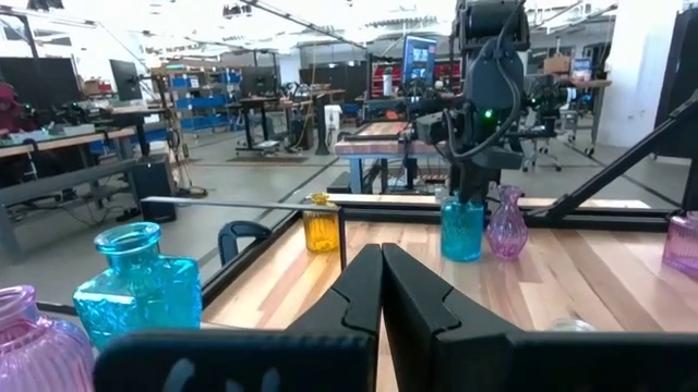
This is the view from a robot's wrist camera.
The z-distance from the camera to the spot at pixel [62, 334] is 0.200 m.
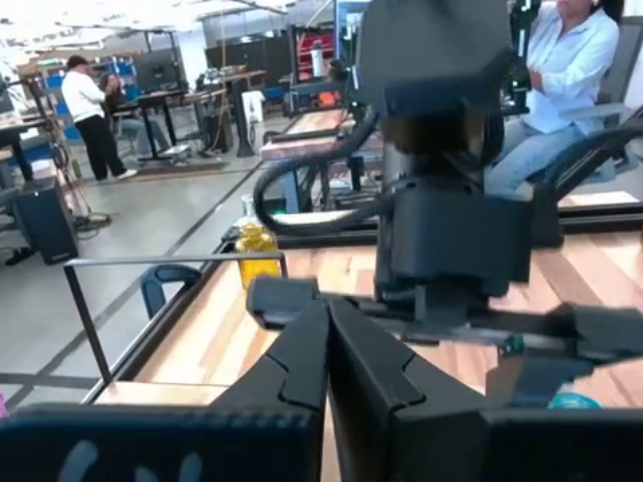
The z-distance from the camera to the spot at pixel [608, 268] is 0.604 m.
